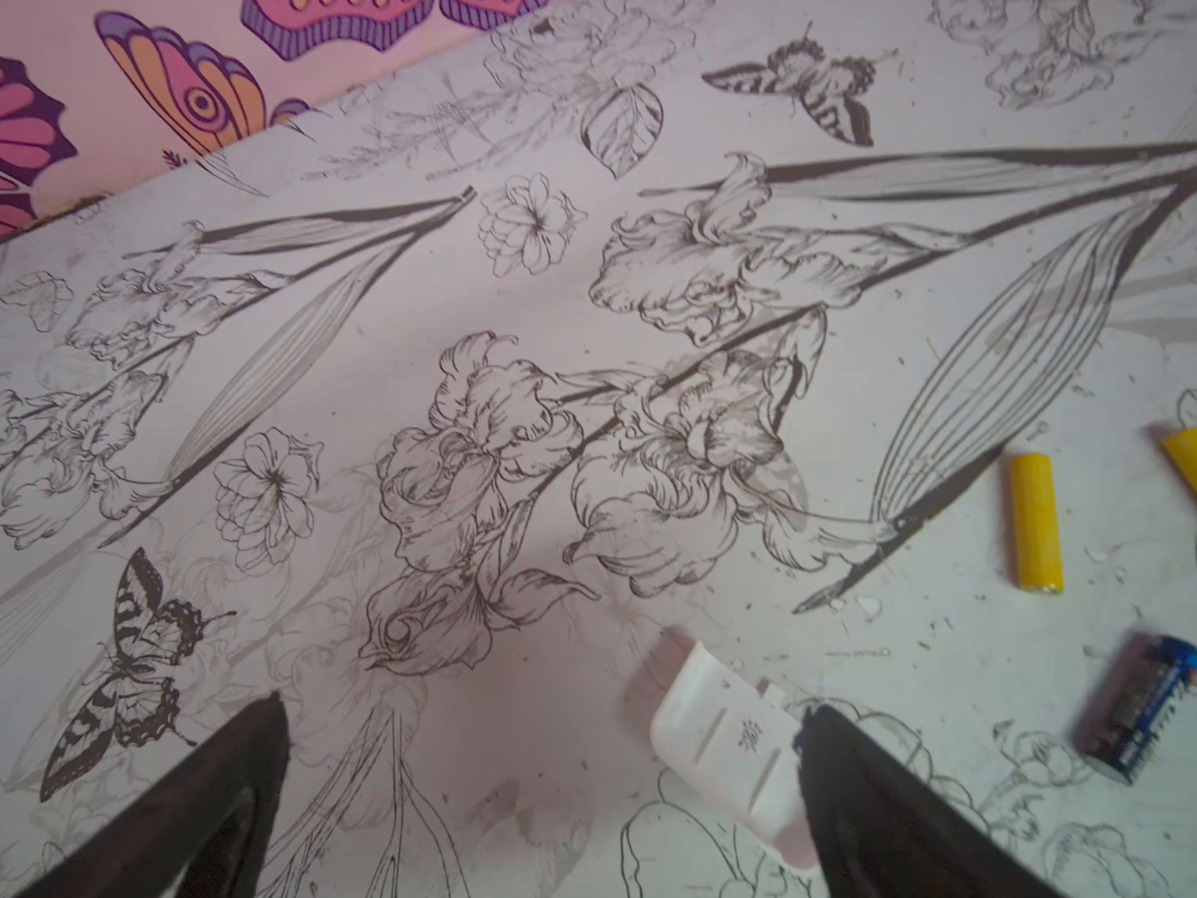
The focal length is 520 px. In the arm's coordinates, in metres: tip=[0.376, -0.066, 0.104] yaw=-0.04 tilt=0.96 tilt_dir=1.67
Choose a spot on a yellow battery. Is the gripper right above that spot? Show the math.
Yellow battery: at (1037, 527)
Where the gripper would land: (589, 736)
Gap right in the picture ≈ 0.148 m
Gap up in the picture ≈ 0.054 m
Picture right, in the arm's axes = (cos(yaw), sin(yaw)) = (cos(-0.04), sin(-0.04)) = (0.999, -0.040)
Picture up, in the arm's axes = (-sin(yaw), cos(yaw)) = (0.040, 0.999)
Move = gap right × picture right + gap up × picture up = 0.148 × (0.999, -0.040) + 0.054 × (0.040, 0.999) = (0.150, 0.048) m
Goal = tip + move = (0.376, -0.066) + (0.150, 0.048) = (0.526, -0.018) m
Distance to move = √(0.150² + 0.048²) = 0.157 m
Lined up (within 0.02 m)? 0.157 ≥ 0.02, so no
